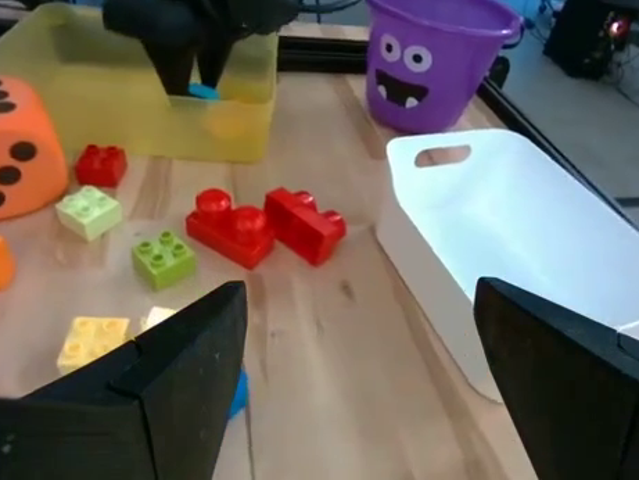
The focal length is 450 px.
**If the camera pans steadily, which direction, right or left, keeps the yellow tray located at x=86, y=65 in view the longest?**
left

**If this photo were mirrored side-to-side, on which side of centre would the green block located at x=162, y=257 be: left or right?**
right

